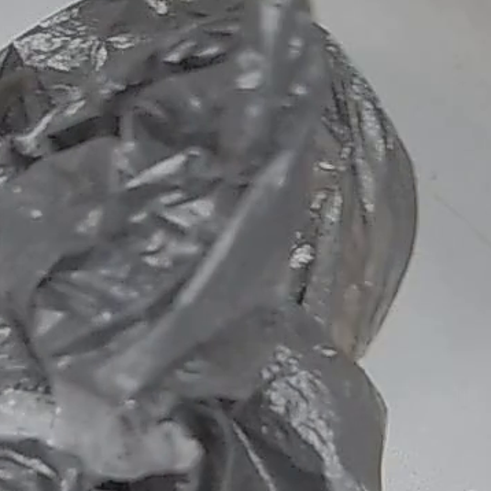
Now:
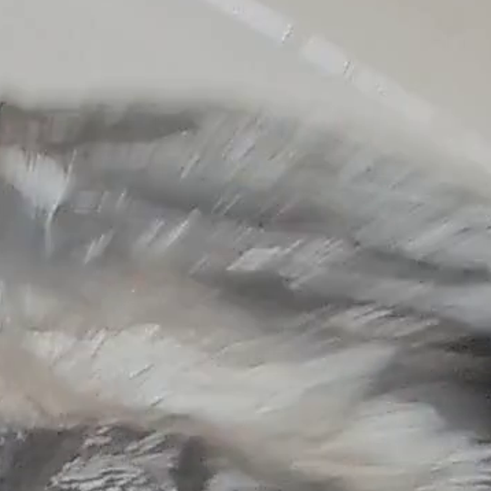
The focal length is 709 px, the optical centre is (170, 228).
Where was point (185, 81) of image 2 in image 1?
out of view
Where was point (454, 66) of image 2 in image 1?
out of view
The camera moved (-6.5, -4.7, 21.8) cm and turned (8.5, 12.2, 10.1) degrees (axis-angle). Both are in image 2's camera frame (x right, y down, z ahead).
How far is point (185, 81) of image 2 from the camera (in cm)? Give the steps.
Same point in image 1: out of view, so can't triangulate
Depth ≈ 33.7 cm
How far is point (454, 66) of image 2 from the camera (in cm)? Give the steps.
Same point in image 1: out of view, so can't triangulate
Depth ≈ 33.8 cm
